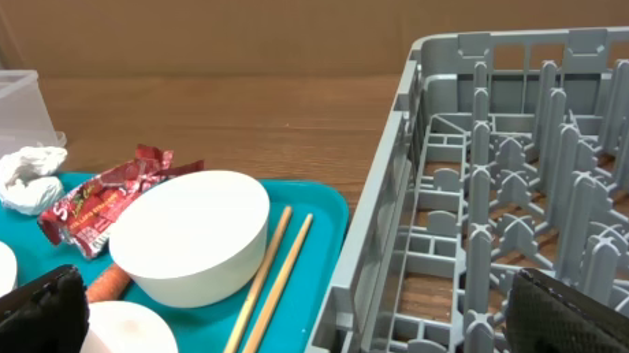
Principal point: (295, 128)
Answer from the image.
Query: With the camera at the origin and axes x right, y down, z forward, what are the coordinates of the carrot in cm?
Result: [-13.7, 11.6, 32.0]
